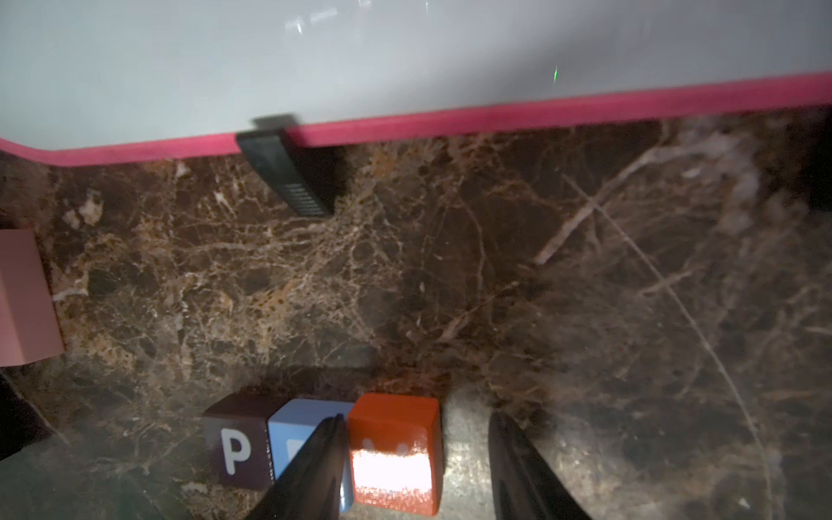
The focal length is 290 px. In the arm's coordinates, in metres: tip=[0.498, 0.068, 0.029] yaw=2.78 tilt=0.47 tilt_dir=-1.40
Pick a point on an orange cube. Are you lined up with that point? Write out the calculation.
Orange cube: at (395, 450)
Going straight down, the gripper lands at: (414, 433)
Gap right in the picture ≈ -0.005 m
Gap up in the picture ≈ -0.004 m
Picture right, in the arm's axes = (cos(yaw), sin(yaw)) = (cos(2.78), sin(2.78)) = (-0.935, 0.354)
Picture up, in the arm's axes = (-sin(yaw), cos(yaw)) = (-0.354, -0.935)
Move = gap right × picture right + gap up × picture up = -0.005 × (-0.935, 0.354) + (-0.004) × (-0.354, -0.935) = (0.006, 0.002) m
Target = tip + move = (0.498, 0.068) + (0.006, 0.002) = (0.504, 0.070) m
Distance to move = √(0.006² + 0.002²) = 0.006 m
Lined up (within 0.02 m)? 0.006 < 0.02, so yes
